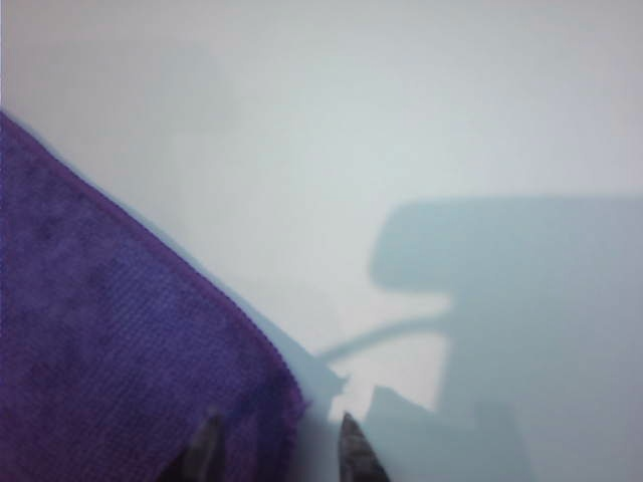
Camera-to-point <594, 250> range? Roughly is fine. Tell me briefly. It's roughly 12 centimetres from the lens.
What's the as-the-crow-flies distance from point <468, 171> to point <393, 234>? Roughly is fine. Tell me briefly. Somewhere around 3 centimetres.
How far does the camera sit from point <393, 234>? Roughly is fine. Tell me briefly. Depth: 13 centimetres.
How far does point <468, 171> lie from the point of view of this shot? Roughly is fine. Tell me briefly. 13 centimetres, roughly.
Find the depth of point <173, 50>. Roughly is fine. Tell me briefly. 16 centimetres from the camera.
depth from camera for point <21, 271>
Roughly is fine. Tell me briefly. It's 15 centimetres away.
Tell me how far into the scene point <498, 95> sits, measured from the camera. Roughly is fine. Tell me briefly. Around 13 centimetres.
